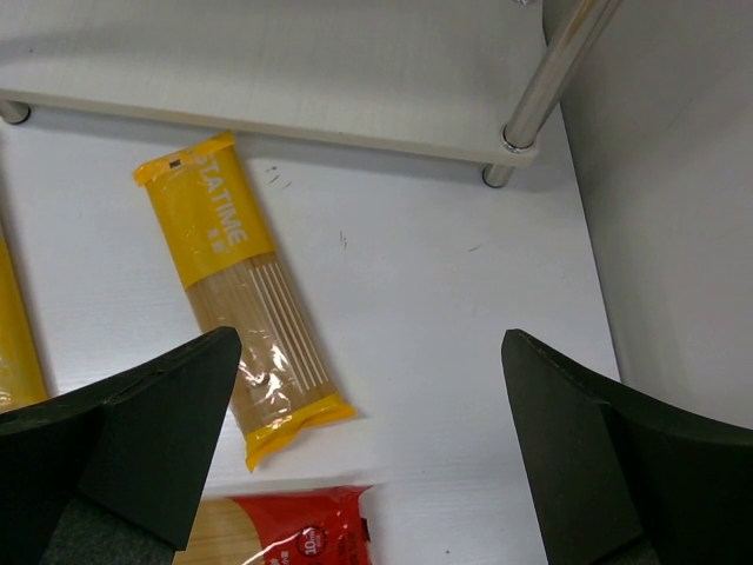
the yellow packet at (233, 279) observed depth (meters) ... 0.378
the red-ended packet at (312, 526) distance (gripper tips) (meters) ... 0.238
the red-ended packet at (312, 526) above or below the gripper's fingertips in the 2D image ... below
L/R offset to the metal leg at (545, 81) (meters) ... 0.112 right
